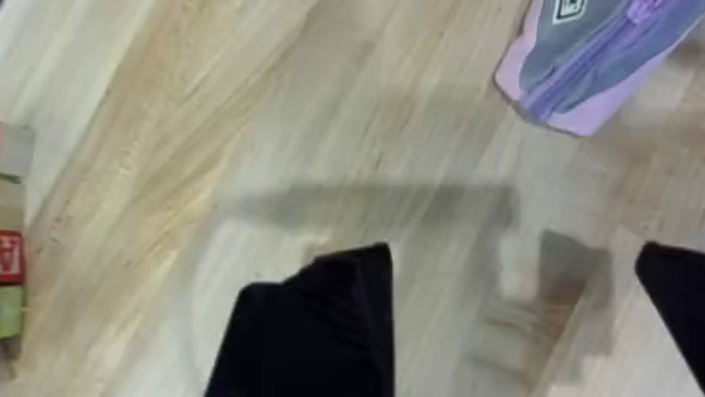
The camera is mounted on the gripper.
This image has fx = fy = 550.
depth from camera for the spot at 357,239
Approx. 33.6 cm.
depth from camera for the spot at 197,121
Approx. 35.3 cm.
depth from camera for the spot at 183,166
Approx. 35.1 cm.
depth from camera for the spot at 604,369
Approx. 31.4 cm.
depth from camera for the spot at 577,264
Approx. 32.2 cm.
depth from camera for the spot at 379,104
Approx. 34.3 cm.
